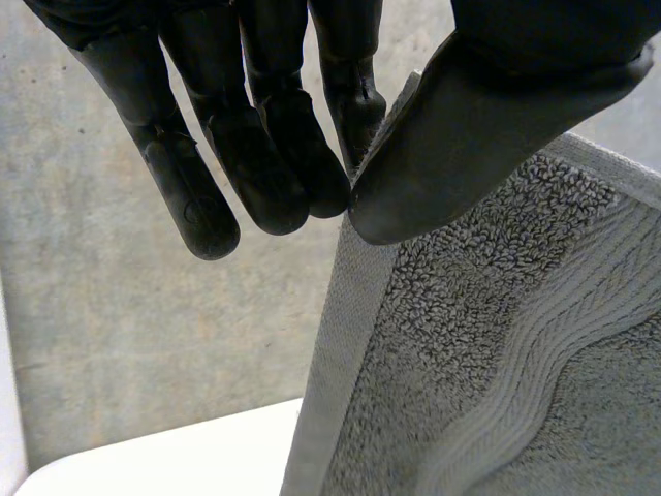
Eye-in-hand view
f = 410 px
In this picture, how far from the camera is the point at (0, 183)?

575 mm

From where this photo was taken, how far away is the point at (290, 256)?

773 mm

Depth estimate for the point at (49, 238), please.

623 mm

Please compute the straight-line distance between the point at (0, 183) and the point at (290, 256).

456 mm

